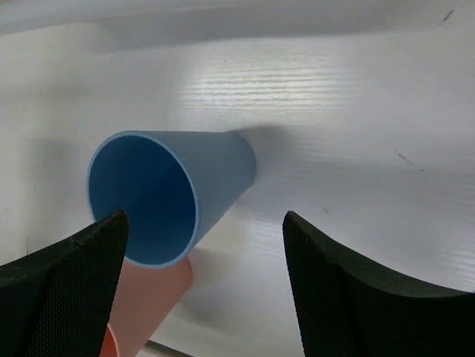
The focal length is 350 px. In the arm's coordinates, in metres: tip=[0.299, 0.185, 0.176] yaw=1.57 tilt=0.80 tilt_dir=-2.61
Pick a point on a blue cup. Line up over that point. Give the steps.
Blue cup: pixel (176, 181)
Going straight down, the gripper lands at: (302, 162)
Error right in the image ~ -0.090 m
Error up in the image ~ -0.014 m
Image right, in the arm's axes = (cos(yaw), sin(yaw)) = (cos(1.57), sin(1.57)) = (0.001, 1.000)
Image up, in the arm's axes = (-sin(yaw), cos(yaw)) = (-1.000, 0.001)
Move = error right * image right + error up * image up = -0.090 * (0.001, 1.000) + (-0.014) * (-1.000, 0.001) = (0.014, -0.090) m
Goal = tip + move = (0.299, 0.185) + (0.014, -0.090) = (0.313, 0.095) m
Distance to move = sqrt(0.014**2 + (-0.090)**2) = 0.091 m
Lined up before the move (within 0.02 m)? 0.091 >= 0.02, so no
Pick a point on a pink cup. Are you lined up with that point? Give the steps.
Pink cup: pixel (146, 295)
Going straight down, the gripper lands at: (302, 162)
Error right in the image ~ -0.106 m
Error up in the image ~ -0.110 m
Image right, in the arm's axes = (cos(yaw), sin(yaw)) = (cos(1.57), sin(1.57)) = (0.001, 1.000)
Image up, in the arm's axes = (-sin(yaw), cos(yaw)) = (-1.000, 0.001)
Move = error right * image right + error up * image up = -0.106 * (0.001, 1.000) + (-0.110) * (-1.000, 0.001) = (0.110, -0.106) m
Goal = tip + move = (0.299, 0.185) + (0.110, -0.106) = (0.409, 0.079) m
Distance to move = sqrt(0.110**2 + (-0.106)**2) = 0.153 m
Lined up (within 0.02 m)? 0.153 >= 0.02, so no
